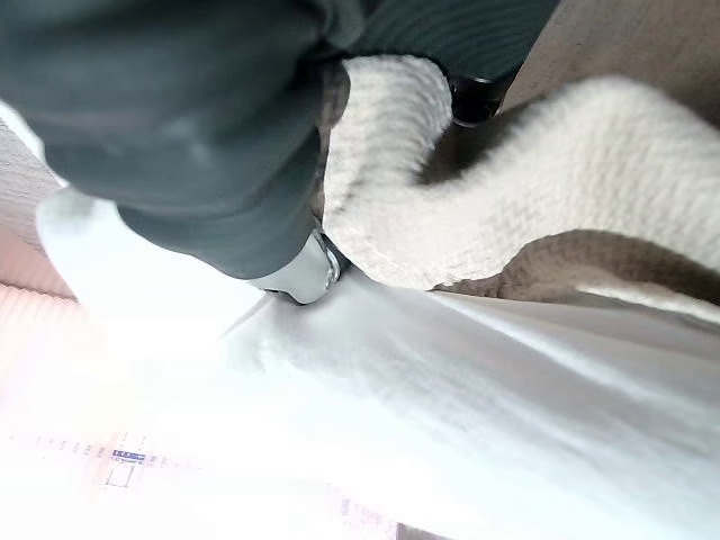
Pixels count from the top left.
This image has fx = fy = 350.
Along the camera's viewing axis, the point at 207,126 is 5.6 centimeters out.
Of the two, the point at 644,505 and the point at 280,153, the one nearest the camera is the point at 280,153.
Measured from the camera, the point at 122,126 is 5.4 centimeters away.
